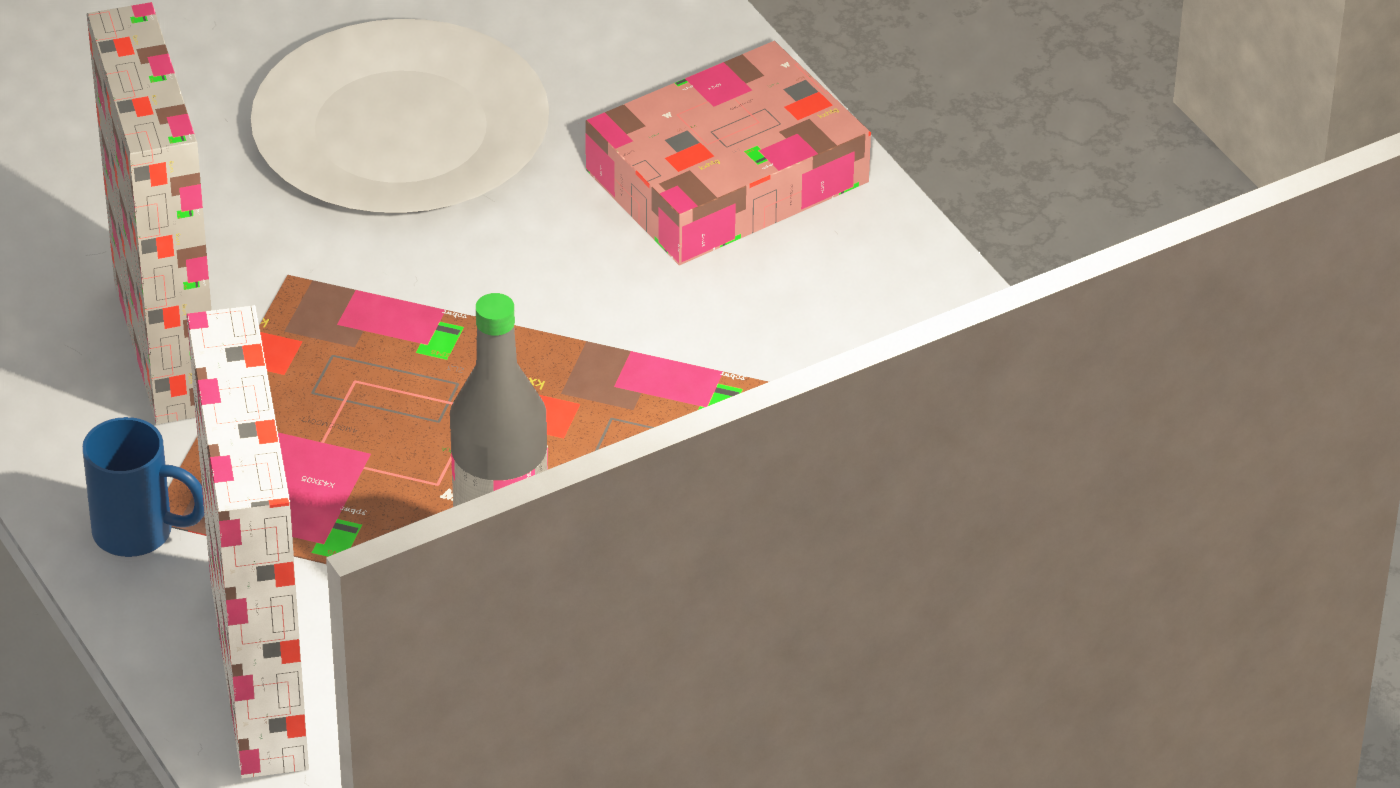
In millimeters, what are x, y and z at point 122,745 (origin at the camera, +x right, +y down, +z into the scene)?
(-580, 353, 4829)

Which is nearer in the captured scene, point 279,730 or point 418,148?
point 279,730

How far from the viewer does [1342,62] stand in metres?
5.203

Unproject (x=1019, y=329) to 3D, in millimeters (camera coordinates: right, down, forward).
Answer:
(221, -45, 3328)

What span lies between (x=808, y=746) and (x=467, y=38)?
107.6 centimetres

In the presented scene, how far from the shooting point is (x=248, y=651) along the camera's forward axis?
3642 millimetres

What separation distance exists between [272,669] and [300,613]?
0.688 ft

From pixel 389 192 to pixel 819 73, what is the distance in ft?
4.743

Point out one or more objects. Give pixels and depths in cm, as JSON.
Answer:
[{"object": "mug", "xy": [132, 487], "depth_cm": 385.6}]

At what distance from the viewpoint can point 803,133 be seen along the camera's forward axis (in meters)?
4.207

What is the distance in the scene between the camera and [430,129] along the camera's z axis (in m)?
4.292

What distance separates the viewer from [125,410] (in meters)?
4.035

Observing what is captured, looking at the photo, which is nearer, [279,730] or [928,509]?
[928,509]

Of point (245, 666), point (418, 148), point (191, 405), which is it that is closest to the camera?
point (245, 666)

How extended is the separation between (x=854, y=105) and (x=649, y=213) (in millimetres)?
1402

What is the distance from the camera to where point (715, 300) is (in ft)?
13.580

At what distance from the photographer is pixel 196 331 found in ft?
12.049

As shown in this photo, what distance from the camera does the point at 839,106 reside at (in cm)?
423.4
